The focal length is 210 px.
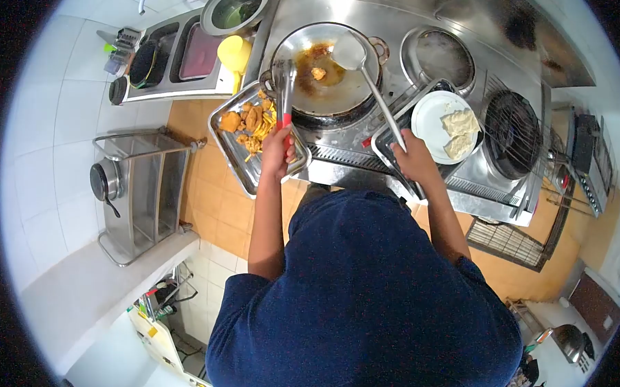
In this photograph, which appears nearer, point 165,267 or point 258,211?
point 258,211

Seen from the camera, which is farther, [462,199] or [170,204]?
[170,204]

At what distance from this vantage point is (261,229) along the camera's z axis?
1.518ft

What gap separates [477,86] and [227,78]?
0.98m

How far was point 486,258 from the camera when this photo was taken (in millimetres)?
1532

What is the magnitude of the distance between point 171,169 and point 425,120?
160.1 centimetres

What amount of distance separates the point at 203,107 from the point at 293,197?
103.3 centimetres

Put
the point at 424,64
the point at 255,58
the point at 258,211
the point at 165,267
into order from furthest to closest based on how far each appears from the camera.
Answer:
the point at 165,267
the point at 255,58
the point at 424,64
the point at 258,211

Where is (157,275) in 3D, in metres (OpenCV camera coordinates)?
(-1.224, 0.642, 1.260)

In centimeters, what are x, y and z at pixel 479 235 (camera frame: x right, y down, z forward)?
(150.2, 38.0, 141.4)

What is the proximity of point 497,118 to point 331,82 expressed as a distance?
651 millimetres

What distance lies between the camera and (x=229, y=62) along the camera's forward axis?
24.87 inches

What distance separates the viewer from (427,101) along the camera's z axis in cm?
51.1

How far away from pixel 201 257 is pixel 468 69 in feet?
7.79

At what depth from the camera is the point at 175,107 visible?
1.38 meters

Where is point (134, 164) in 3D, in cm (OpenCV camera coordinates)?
(-100.0, -16.1, 87.9)

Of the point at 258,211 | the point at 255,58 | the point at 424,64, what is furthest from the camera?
the point at 255,58

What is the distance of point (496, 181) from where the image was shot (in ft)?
2.06

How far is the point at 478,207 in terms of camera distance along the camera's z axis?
631 mm

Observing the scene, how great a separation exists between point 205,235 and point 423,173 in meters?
2.02

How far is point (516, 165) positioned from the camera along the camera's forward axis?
55.8cm

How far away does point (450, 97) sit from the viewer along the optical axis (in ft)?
1.58

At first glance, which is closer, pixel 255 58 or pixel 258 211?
pixel 258 211
